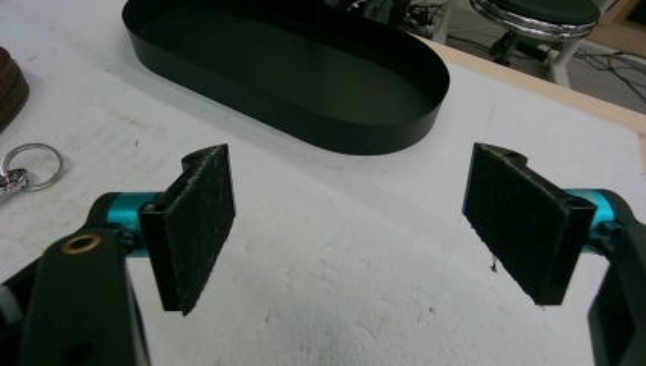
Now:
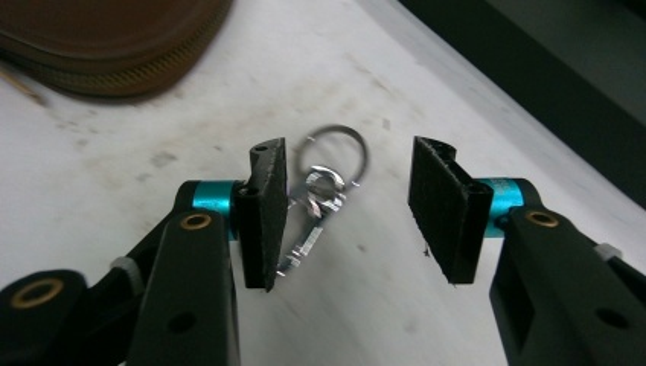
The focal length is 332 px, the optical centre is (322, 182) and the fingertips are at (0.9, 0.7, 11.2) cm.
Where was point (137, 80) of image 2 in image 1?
out of view
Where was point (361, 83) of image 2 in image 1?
[120, 124]
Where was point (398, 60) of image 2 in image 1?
[150, 105]
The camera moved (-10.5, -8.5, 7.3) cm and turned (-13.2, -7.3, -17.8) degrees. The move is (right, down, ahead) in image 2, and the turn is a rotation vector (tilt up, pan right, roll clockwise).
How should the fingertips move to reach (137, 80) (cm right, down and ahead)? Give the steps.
In image 1: out of view, so can't triangulate
Depth by eye: about 12.4 cm
Right of the camera = (x - centre x) * depth / focal length = (137 - 322) * 12.4 / 332 = -6.9 cm
Down from the camera = (y - centre y) * depth / focal length = (80 - 182) * 12.4 / 332 = -3.8 cm
Offset = (right, down, depth) - fingertips = (-6.9, -3.8, 12.4) - (0.9, 0.7, 11.2) = (-7.8, -4.5, 1.2) cm
Between the fingers? no
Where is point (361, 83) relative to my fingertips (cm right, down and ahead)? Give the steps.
In image 1: (120, 124)
Lens distortion: small
Corrected for the turn = (120, 124) rotated by (13.2, 7.3, 17.8) degrees = (198, -8)
Shift in x = 198 - 361 = -163 px
Pixels from centre = 198 - 322 = -124 px
Depth = (focal length * move right - pixels from centre * move ahead) / shift = (332 * (-10.5) - (-124) * 7.3) / (-163) = (-3486 - (-905.2)) / (-163) = -2580.8 / (-163) = 15.8 cm
Right of the camera = (x - centre x) * depth / focal length = (361 - 322) * 15.8 / 332 = 1.9 cm
Down from the camera = (y - centre y) * depth / focal length = (83 - 182) * 15.8 / 332 = -4.7 cm
Offset = (right, down, depth) - fingertips = (1.9, -4.7, 15.8) - (0.9, 0.7, 11.2) = (1.0, -5.4, 4.6) cm
Between the fingers? no
